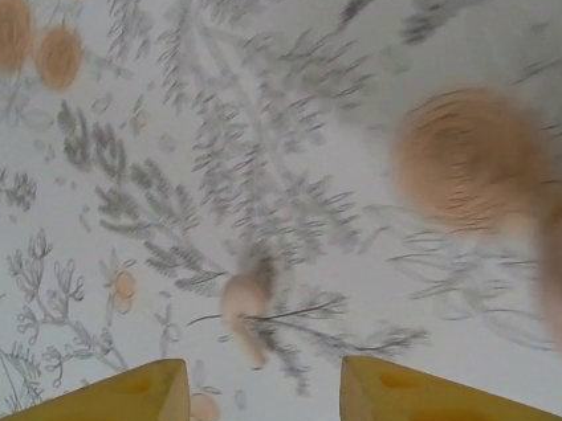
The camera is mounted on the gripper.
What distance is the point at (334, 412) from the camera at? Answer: 17.2 cm.
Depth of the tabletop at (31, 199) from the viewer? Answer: 23.7 cm.
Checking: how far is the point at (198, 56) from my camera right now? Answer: 18.7 cm.
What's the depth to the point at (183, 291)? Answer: 19.8 cm.
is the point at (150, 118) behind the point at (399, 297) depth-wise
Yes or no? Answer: Yes.
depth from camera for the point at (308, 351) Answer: 17.5 cm.
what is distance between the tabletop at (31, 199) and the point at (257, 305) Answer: 12.7 cm.
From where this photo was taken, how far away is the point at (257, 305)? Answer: 18.3 cm.
